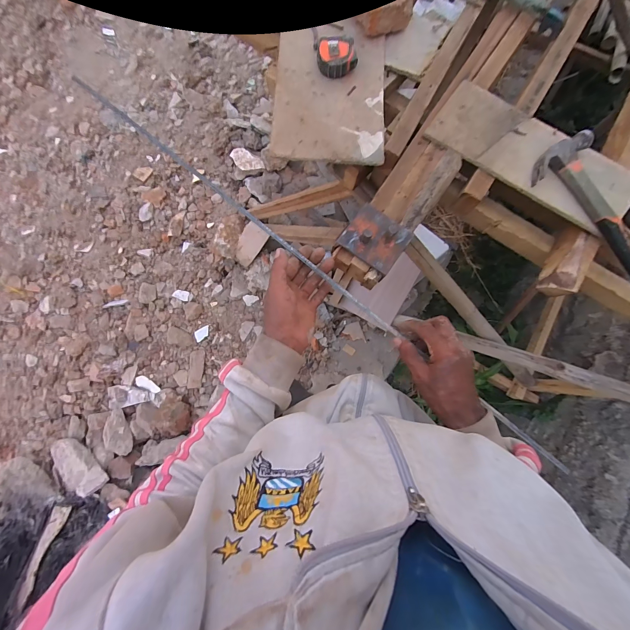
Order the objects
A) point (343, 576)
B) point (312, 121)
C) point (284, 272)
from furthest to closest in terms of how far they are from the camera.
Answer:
point (312, 121), point (284, 272), point (343, 576)

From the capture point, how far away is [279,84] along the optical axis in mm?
539

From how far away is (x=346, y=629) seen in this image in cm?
11.2

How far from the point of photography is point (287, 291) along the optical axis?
0.38 meters

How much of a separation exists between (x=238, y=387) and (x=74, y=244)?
1.72 metres

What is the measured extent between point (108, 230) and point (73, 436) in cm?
101.6

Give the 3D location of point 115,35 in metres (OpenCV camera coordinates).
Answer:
(-1.279, -1.787, 1.864)

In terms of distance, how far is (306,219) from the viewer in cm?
151.7

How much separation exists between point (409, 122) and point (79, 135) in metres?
2.03

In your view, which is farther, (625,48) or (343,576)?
(625,48)

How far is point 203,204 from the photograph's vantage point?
156.9 cm

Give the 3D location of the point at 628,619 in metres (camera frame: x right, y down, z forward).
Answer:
(0.158, 0.153, 0.146)

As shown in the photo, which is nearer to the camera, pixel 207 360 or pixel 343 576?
pixel 343 576

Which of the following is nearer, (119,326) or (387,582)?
(387,582)

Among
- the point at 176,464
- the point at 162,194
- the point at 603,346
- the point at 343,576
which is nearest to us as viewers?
the point at 343,576

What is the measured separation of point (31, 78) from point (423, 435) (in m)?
2.77

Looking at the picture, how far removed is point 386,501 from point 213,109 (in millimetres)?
2110

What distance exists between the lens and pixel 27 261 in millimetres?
1513

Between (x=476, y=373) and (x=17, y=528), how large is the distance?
6.875 feet

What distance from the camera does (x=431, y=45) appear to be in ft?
1.87

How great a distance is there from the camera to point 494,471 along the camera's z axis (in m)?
0.24

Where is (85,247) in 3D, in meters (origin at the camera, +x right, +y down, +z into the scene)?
(-1.203, -0.351, 1.522)

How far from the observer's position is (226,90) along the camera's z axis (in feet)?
5.66
